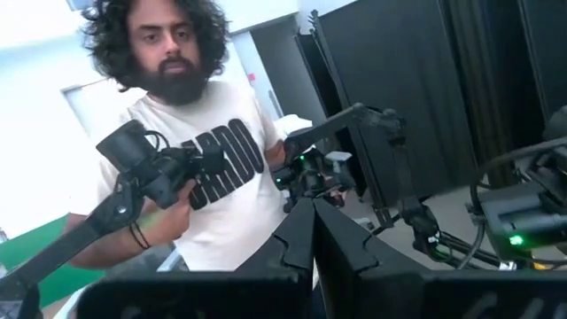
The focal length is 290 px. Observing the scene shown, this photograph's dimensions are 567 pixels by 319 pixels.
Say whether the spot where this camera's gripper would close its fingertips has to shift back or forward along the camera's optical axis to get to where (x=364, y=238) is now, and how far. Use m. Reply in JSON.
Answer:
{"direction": "back", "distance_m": 0.038}

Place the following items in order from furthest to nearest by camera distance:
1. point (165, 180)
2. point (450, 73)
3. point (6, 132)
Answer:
point (6, 132), point (450, 73), point (165, 180)

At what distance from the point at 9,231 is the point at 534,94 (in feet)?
13.352

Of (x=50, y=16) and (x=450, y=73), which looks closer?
(x=450, y=73)

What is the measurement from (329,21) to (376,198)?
1.504 meters

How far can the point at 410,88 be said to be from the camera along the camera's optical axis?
6.992 ft

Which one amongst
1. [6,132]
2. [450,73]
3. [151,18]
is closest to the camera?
[151,18]

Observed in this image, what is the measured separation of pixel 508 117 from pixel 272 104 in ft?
6.836

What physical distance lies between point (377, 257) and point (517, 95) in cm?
244.5

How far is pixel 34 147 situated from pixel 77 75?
2.341ft

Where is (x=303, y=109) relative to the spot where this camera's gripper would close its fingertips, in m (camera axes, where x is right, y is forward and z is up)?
(0.149, 2.982, 0.565)

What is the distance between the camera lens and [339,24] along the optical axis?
2.121m

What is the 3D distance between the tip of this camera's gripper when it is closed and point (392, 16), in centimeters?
228.5

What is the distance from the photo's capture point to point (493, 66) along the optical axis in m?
1.886

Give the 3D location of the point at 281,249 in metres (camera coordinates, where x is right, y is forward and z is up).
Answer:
(-0.002, 0.066, -0.020)

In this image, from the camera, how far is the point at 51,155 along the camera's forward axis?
2.473 m

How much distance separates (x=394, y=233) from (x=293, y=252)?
2594 millimetres

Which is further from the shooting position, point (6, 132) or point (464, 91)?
point (6, 132)

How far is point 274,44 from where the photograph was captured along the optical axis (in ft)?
9.757

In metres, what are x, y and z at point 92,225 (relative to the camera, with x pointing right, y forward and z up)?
(-0.304, 0.442, -0.101)

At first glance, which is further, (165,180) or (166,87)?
(166,87)

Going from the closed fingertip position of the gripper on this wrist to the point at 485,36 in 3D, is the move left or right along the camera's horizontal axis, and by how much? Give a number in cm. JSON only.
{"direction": "right", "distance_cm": 126.0}

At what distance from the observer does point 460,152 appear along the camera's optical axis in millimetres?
2194

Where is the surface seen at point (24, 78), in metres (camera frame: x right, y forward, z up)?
(-2.214, 2.385, 0.686)

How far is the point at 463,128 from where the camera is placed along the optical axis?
2129mm

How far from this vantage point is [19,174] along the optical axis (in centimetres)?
236.9

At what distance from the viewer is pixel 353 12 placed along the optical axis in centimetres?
207.6
